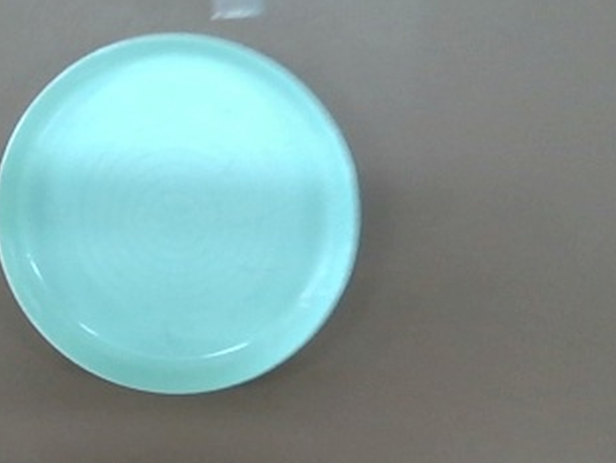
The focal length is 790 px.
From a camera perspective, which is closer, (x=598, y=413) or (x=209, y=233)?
(x=209, y=233)

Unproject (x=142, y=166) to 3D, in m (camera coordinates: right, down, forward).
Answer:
(-0.086, -0.033, 0.404)

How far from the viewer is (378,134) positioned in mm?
418

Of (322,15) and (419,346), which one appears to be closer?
(322,15)

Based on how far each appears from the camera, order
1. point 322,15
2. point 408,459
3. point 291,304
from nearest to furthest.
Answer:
point 322,15 → point 291,304 → point 408,459

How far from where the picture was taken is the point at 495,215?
1.427 ft

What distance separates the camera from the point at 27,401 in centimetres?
42.5

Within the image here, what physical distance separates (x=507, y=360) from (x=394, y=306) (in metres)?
0.07

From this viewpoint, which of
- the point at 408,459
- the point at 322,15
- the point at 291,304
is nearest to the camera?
the point at 322,15

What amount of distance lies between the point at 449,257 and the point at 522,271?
4.1 centimetres

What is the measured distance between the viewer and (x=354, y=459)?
459 mm

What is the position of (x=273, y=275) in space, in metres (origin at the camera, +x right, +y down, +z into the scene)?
(-0.019, 0.024, 0.425)

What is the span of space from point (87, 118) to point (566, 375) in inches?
11.76

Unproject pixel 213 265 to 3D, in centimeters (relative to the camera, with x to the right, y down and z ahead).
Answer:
(-5.1, 1.9, 42.0)

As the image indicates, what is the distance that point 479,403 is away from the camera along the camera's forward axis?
18.09 inches

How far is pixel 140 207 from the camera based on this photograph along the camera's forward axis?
1.339 feet

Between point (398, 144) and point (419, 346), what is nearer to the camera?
point (398, 144)

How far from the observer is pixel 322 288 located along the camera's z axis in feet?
1.39

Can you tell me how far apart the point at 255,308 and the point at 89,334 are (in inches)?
3.66

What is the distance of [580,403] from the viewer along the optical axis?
46.7cm

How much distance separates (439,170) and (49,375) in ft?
0.78

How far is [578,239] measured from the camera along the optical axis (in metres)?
0.44

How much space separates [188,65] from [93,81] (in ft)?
0.16
